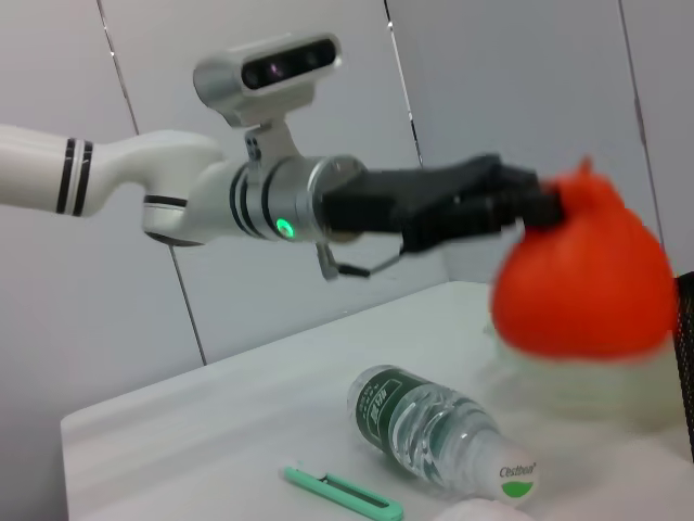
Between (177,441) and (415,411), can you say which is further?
(177,441)

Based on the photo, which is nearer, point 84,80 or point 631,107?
point 631,107

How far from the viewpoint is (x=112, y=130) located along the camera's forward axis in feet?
2.793

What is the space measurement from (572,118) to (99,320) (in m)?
0.629

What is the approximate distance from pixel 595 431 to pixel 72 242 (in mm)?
664

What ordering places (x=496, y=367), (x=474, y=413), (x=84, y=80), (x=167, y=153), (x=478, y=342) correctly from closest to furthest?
(x=474, y=413)
(x=167, y=153)
(x=496, y=367)
(x=478, y=342)
(x=84, y=80)

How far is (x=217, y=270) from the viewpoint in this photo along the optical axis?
908mm

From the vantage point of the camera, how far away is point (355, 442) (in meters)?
0.528

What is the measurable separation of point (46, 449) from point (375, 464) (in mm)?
537

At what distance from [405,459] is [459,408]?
0.051 m

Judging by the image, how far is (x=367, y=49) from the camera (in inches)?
38.51

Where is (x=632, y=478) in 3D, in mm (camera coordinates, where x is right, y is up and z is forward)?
(162, -125, 385)

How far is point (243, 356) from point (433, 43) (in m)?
0.504

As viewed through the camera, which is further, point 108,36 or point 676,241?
point 108,36

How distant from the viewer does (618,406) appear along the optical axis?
18.67 inches

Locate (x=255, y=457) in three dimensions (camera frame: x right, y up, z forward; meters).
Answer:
(-0.082, -0.162, 0.545)

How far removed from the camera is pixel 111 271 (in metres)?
0.856

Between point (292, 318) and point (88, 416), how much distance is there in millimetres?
298

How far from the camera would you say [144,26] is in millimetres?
862

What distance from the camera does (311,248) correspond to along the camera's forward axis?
0.960 m

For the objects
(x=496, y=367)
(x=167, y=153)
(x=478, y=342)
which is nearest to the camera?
(x=167, y=153)

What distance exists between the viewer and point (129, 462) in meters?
0.602

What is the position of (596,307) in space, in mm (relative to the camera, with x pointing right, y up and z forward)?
(117, -22, 319)
